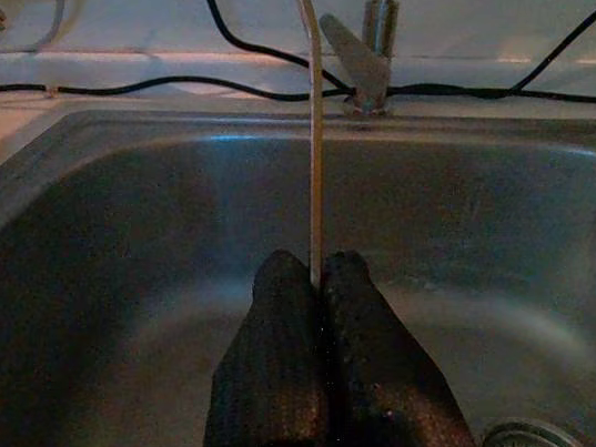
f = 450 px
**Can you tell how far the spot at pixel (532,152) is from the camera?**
36.5 centimeters

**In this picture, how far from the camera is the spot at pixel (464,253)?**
41.2 centimeters

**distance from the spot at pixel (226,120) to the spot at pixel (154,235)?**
11.3 centimeters

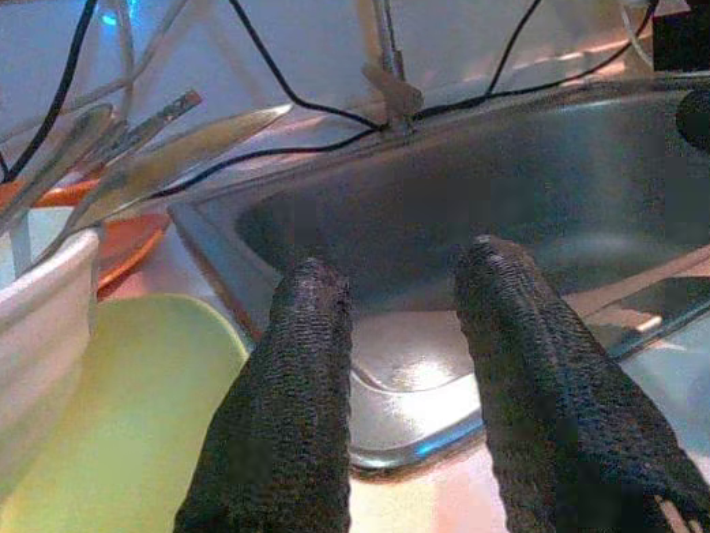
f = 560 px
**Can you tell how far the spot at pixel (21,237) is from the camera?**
16.0 centimeters

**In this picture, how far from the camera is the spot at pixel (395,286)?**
56.1 centimeters

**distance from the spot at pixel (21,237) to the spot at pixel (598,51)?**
77.1 centimeters

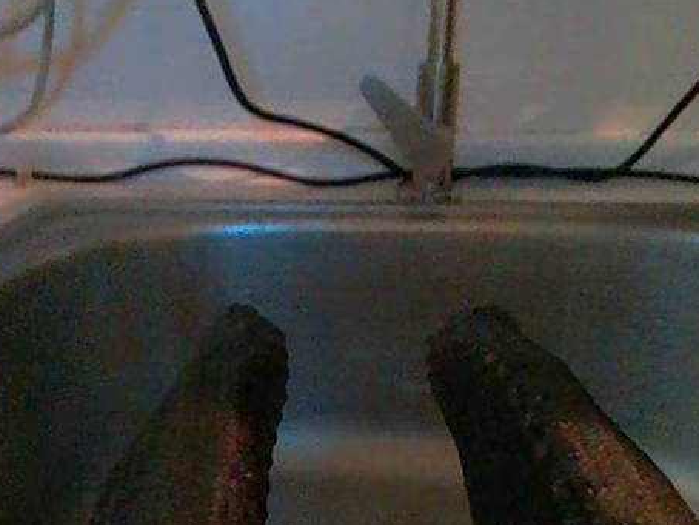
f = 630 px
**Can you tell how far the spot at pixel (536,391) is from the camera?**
7.5 centimeters

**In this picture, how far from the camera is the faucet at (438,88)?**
39.6 centimeters

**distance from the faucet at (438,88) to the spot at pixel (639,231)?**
15.2 centimeters

